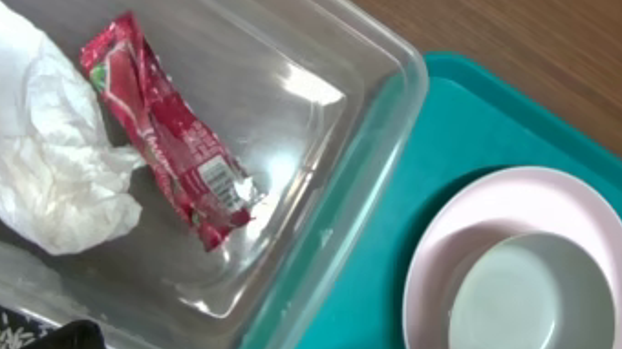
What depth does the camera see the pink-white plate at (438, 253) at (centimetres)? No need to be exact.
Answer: 39
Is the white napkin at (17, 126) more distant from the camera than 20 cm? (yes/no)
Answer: Yes
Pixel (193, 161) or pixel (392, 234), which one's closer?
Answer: pixel (193, 161)
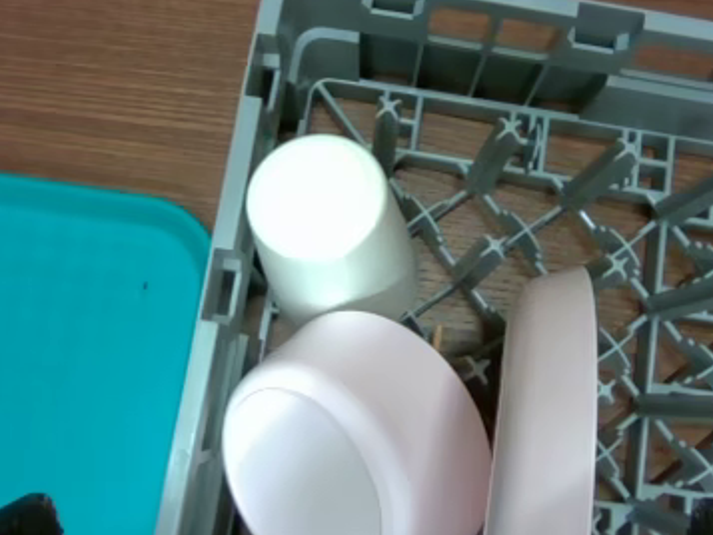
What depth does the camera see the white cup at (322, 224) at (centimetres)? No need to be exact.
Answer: 26
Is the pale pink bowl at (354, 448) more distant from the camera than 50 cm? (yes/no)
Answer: No
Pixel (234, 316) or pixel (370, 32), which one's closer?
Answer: pixel (234, 316)
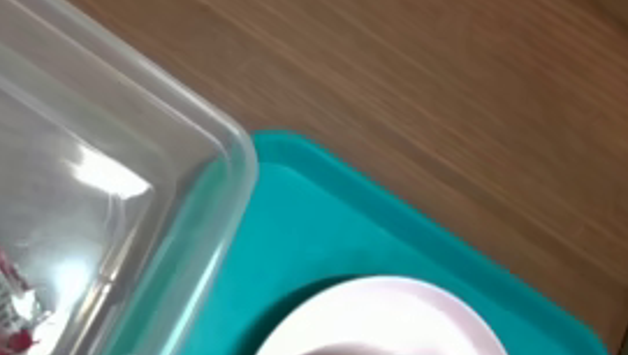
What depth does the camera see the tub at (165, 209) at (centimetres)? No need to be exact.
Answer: 38
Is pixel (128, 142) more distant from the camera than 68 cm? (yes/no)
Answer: No
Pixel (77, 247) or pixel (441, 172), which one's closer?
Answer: pixel (77, 247)
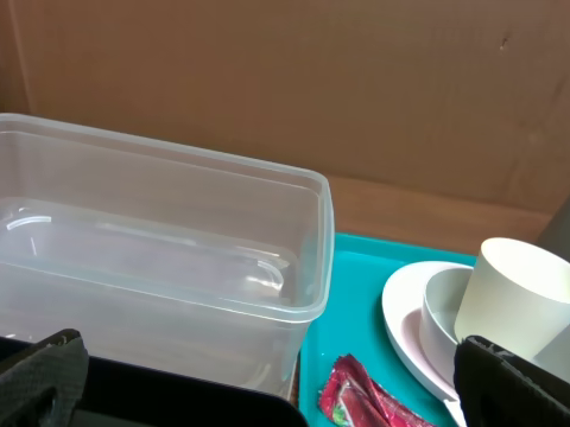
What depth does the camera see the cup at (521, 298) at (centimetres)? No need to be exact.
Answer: 27
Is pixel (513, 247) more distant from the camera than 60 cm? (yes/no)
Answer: No
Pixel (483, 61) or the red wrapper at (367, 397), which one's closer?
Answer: red wrapper at (367, 397)
